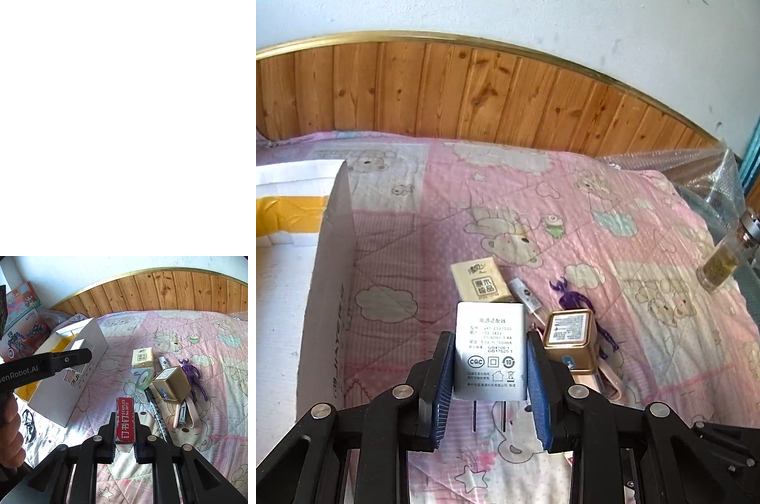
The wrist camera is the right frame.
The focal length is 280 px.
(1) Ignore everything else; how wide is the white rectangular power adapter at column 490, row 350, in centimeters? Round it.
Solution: 3 cm
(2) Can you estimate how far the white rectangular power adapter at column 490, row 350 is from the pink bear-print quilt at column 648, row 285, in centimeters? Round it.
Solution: 38 cm
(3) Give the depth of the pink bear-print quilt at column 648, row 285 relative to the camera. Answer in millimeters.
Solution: 390 mm
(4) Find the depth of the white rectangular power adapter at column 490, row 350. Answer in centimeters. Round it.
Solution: 11 cm
